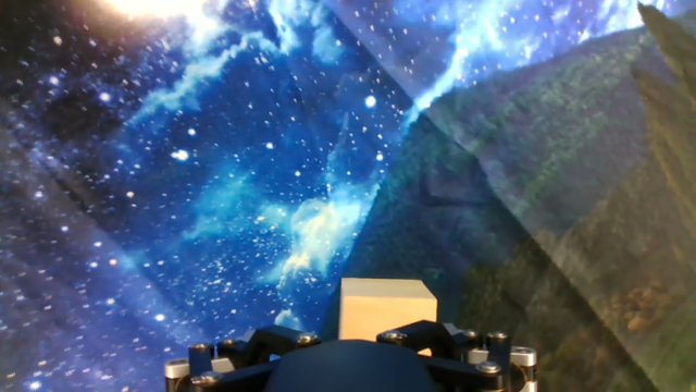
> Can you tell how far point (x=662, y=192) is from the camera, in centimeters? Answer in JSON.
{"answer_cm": 36.2}
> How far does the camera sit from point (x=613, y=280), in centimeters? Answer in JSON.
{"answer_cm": 36.2}
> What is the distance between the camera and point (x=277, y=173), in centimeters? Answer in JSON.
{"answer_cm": 33.3}
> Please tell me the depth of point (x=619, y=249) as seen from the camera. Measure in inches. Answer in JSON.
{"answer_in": 14.2}
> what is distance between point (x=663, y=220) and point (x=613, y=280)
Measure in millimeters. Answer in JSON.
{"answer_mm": 58}
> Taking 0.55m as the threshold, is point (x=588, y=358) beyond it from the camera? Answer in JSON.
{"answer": false}
